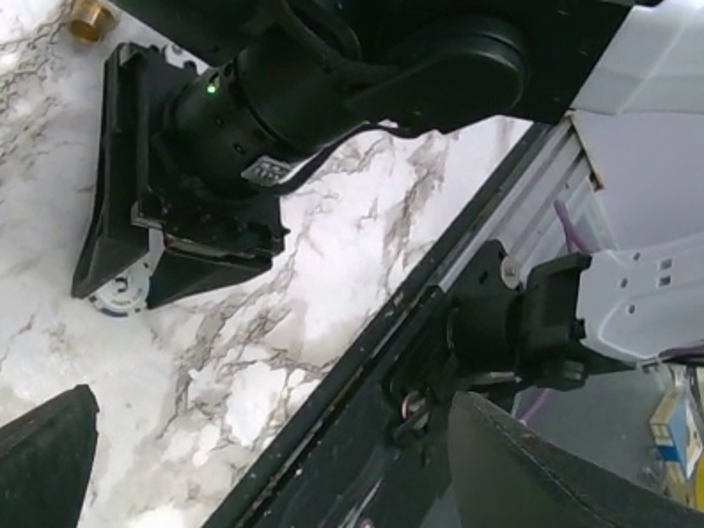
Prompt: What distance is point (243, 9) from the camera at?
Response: about 233 mm

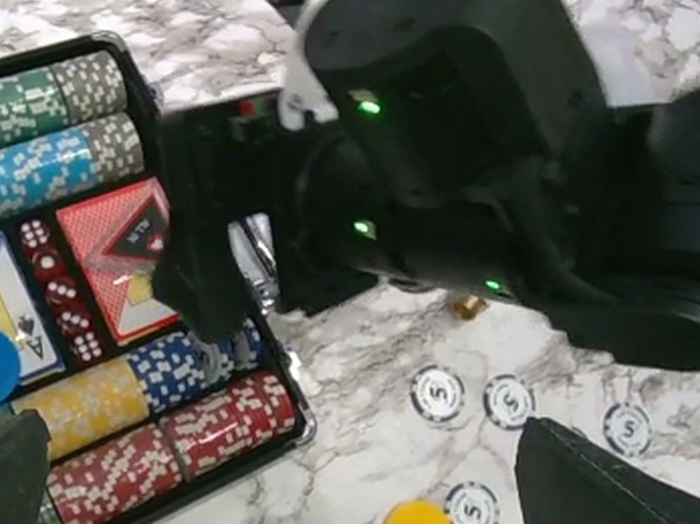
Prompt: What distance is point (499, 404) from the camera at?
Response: about 561 mm

